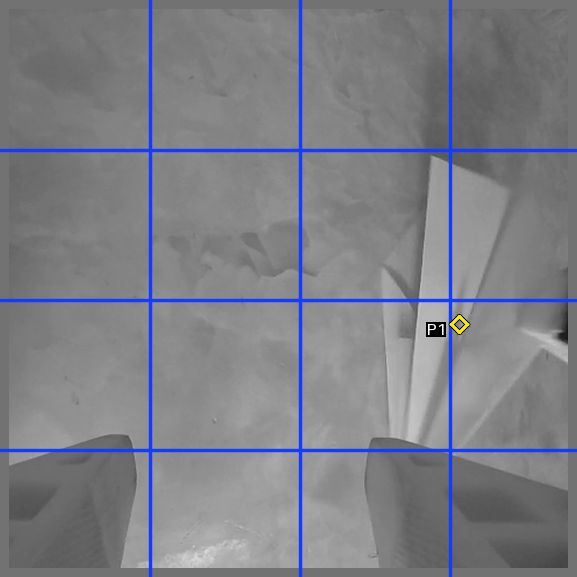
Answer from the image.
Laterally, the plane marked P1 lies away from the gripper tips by 0.121 metres to the right.
